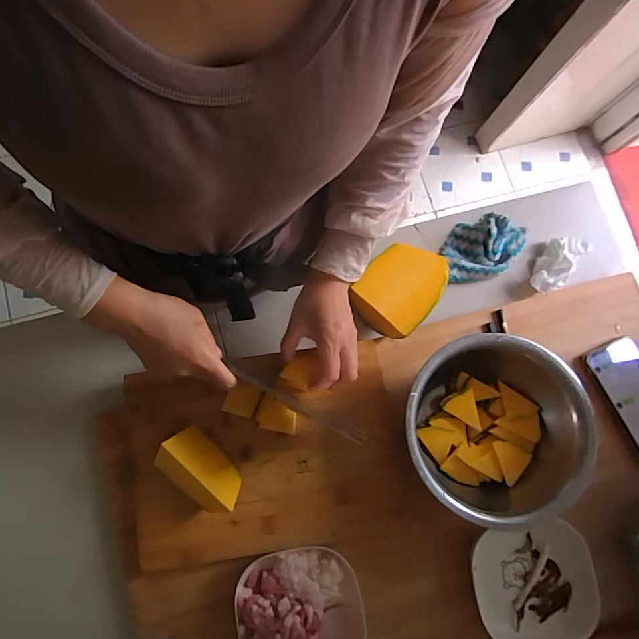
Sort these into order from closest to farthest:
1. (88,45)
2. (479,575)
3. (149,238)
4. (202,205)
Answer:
(88,45) < (202,205) < (149,238) < (479,575)

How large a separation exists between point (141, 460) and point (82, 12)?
0.446 m

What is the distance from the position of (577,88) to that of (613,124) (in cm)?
18.7

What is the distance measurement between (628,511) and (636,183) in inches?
62.09

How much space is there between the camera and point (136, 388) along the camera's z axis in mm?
481

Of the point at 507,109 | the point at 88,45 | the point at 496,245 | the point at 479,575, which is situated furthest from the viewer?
the point at 507,109

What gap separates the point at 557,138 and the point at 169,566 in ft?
6.011

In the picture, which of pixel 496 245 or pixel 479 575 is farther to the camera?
pixel 496 245

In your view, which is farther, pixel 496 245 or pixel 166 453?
pixel 496 245

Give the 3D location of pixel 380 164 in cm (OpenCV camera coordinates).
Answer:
(5.5, -14.9, 42.1)

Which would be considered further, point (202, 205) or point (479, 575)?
point (479, 575)

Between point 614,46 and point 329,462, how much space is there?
1607 millimetres

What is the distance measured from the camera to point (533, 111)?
5.267ft

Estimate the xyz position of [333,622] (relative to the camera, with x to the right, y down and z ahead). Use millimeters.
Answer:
(13, 353, 461)

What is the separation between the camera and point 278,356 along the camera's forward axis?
19.36 inches

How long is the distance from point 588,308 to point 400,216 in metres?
0.340

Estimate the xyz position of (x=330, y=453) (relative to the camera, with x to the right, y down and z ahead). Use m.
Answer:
(0.009, 0.168, 0.505)

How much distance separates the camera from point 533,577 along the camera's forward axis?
524 millimetres

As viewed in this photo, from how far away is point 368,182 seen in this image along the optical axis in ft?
1.413

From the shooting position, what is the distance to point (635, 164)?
1746 mm

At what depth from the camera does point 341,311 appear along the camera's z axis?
47.3 centimetres

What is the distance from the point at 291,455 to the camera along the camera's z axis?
499 millimetres

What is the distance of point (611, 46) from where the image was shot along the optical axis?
1.433 m
